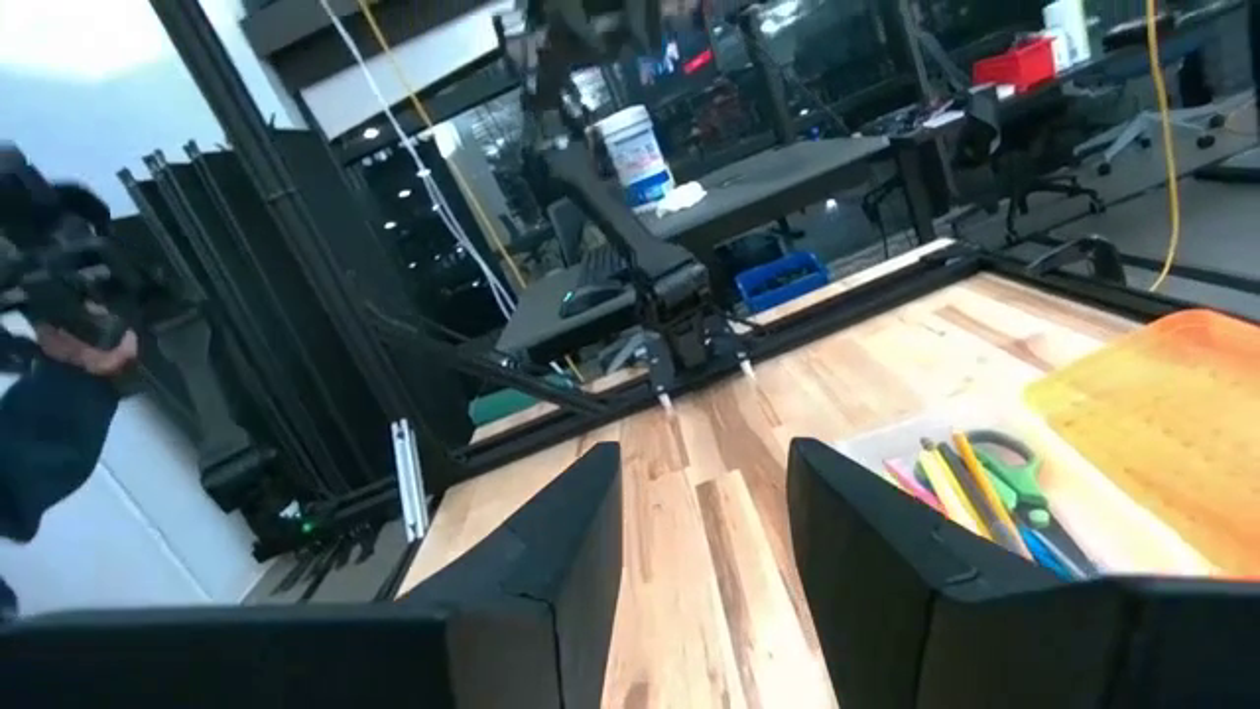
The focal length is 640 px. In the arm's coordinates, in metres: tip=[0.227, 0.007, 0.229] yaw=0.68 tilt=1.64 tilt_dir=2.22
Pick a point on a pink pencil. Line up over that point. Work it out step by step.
Pink pencil: at (908, 471)
Going straight down, the gripper lands: below the picture
Gap right in the picture ≈ 0.100 m
Gap up in the picture ≈ 0.315 m
Picture right, in the arm's axes = (cos(yaw), sin(yaw)) = (cos(0.68), sin(0.68)) = (0.778, 0.629)
Picture up, in the arm's axes = (-sin(yaw), cos(yaw)) = (-0.629, 0.778)
Move = gap right × picture right + gap up × picture up = 0.100 × (0.778, 0.629) + 0.315 × (-0.629, 0.778) = (-0.120, 0.308) m
New position = tip + move = (0.227, 0.007) + (-0.120, 0.308) = (0.107, 0.315) m
Length of the move = √((-0.120)² + 0.308²) = 0.331 m
Lined up before moving (within 0.02 m)? 0.331 ≥ 0.02, so no
